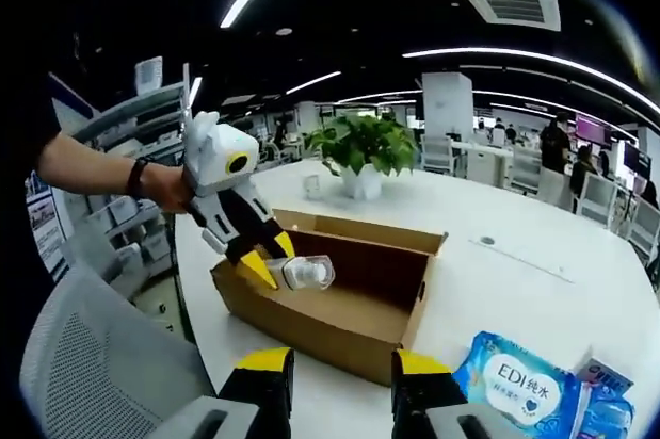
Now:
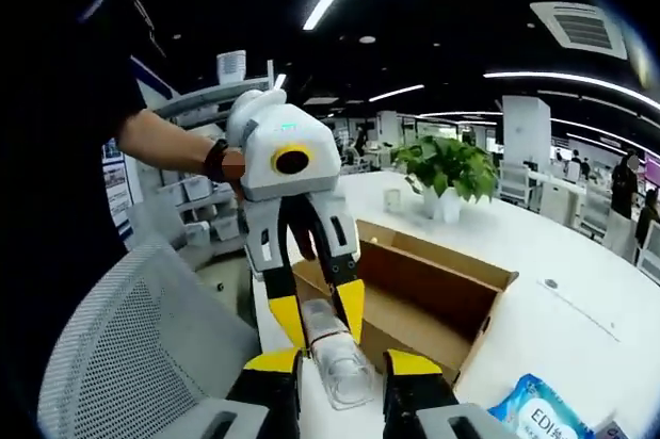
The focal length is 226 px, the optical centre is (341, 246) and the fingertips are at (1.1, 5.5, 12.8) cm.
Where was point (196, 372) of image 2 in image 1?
[147, 399]
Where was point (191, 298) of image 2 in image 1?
[129, 326]
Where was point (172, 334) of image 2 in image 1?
[114, 364]
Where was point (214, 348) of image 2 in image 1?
[159, 372]
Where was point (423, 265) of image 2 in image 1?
[348, 243]
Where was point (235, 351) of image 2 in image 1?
[180, 370]
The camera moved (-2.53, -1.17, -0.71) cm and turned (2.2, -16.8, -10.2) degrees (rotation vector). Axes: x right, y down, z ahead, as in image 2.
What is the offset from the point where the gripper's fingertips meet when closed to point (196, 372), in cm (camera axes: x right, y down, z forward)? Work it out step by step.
In image 1: (147, 399)
Lens distortion: too large to triangulate
Depth ~ 18.9 cm
Right of the camera ~ -16.6 cm
Down from the camera ~ 14.5 cm
Offset = (right, down, depth) - fingertips = (-16.6, 14.5, 18.9) - (1.1, 5.5, 12.8) = (-17.7, 9.0, 6.1) cm
Would the fingertips close on that exact spot? no
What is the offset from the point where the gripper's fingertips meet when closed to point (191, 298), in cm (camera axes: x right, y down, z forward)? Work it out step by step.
In image 1: (129, 326)
Lens distortion: too large to triangulate
Depth ~ 24.7 cm
Right of the camera ~ -20.1 cm
Down from the camera ~ 7.0 cm
Offset = (right, down, depth) - fingertips = (-20.1, 7.0, 24.7) - (1.1, 5.5, 12.8) = (-21.2, 1.5, 11.9) cm
Would the fingertips close on that exact spot? no
